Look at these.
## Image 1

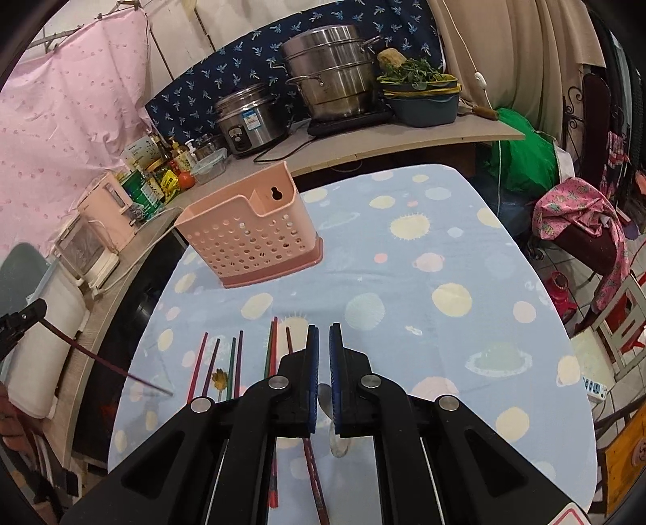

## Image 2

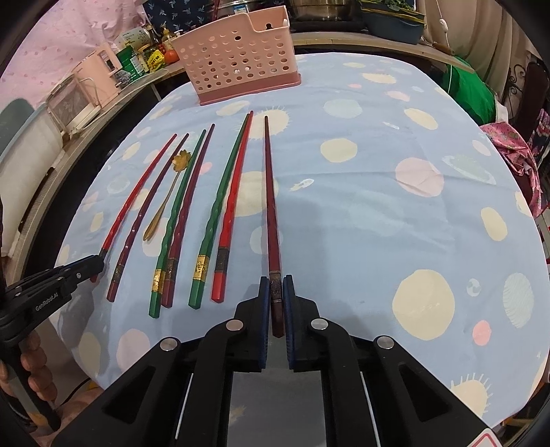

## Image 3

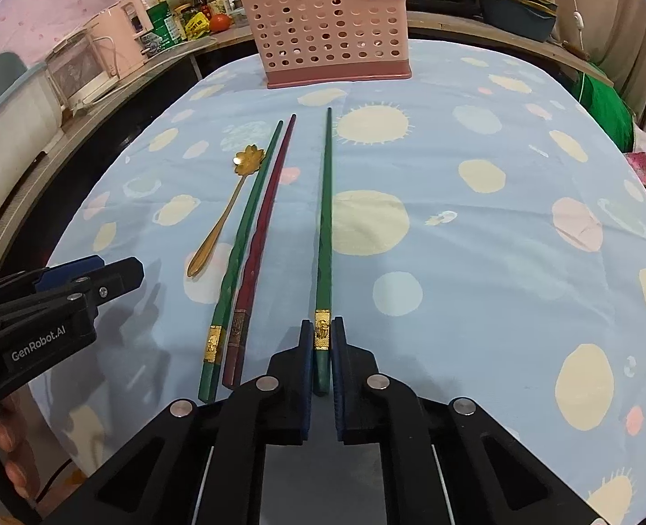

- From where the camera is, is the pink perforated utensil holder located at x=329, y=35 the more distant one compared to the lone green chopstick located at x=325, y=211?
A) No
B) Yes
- B
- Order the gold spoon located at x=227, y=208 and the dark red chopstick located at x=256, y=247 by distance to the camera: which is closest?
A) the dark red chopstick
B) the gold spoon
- A
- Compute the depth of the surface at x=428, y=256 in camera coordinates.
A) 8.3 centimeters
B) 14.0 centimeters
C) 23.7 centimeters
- B
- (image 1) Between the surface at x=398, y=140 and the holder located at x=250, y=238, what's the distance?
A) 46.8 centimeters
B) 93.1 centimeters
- A
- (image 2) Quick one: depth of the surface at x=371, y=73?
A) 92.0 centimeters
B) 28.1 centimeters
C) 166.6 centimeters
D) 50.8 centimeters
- B
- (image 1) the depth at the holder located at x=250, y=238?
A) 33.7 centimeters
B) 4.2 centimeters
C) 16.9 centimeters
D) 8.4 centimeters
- A
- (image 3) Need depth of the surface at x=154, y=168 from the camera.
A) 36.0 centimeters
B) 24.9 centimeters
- B
